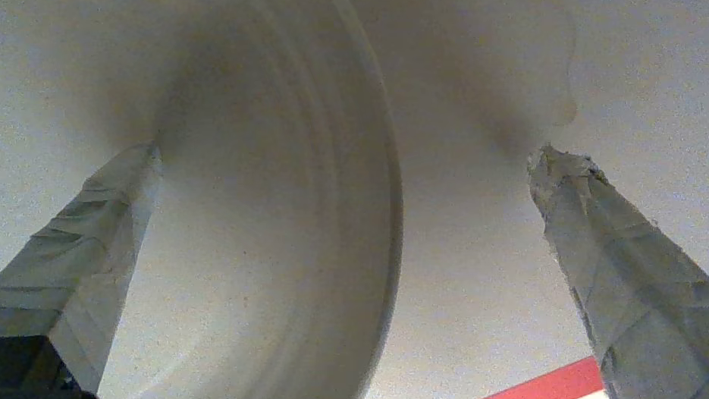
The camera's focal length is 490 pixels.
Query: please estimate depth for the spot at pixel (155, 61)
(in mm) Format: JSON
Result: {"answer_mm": 135}
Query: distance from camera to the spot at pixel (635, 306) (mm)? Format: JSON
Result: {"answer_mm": 83}
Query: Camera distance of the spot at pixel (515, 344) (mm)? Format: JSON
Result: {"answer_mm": 141}
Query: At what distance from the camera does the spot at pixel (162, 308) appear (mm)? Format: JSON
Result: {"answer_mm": 137}
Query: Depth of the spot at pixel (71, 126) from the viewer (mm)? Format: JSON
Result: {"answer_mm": 135}
